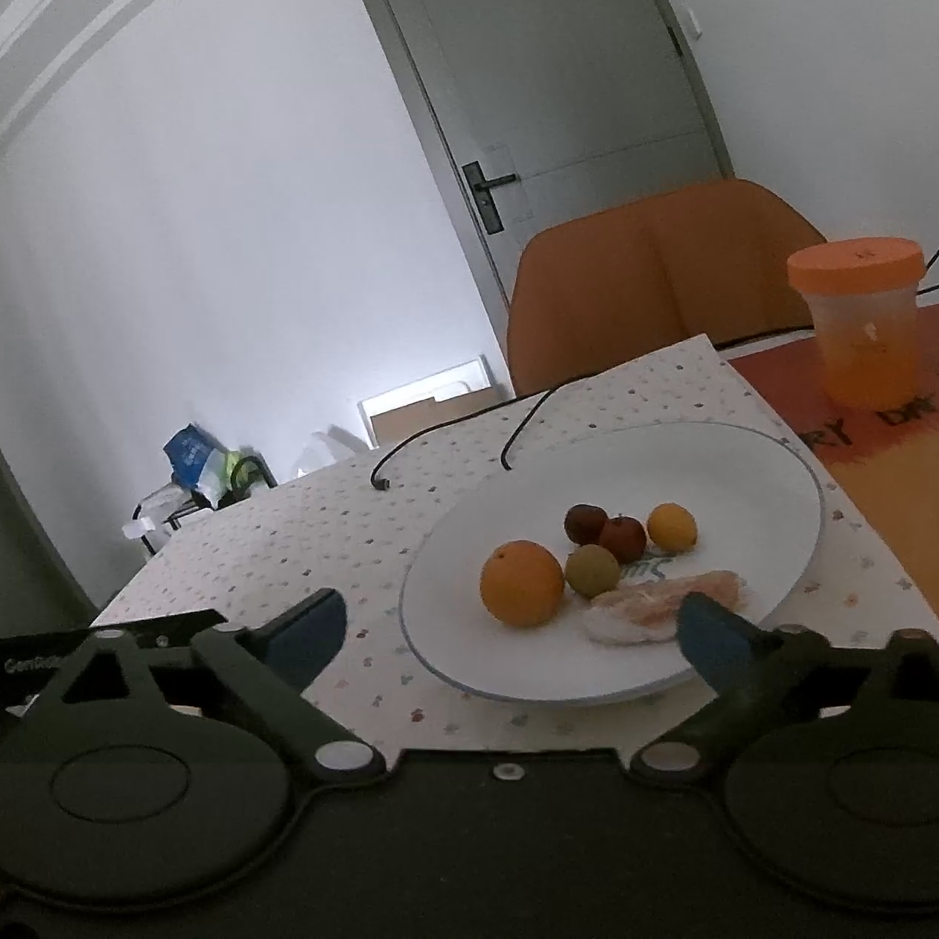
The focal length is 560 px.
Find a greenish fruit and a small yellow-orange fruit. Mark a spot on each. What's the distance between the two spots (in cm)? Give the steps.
Greenish fruit: pixel (593, 570), depth ~ 25.1 cm
Small yellow-orange fruit: pixel (671, 525), depth ~ 26.5 cm
Offset across the image ~ 4.5 cm
Depth offset = 26.5 - 25.1 = 1.4 cm
Distance = sqrt(offset across the image**2 + depth offset**2) = sqrt(4.5**2 + 1.4**2) = 4.7 cm
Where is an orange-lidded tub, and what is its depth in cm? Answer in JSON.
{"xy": [858, 313], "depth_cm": 29.2}
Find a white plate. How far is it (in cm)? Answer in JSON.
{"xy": [753, 476], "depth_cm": 26.4}
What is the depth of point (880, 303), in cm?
28.1
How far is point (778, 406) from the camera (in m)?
0.379
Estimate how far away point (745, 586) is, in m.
0.218
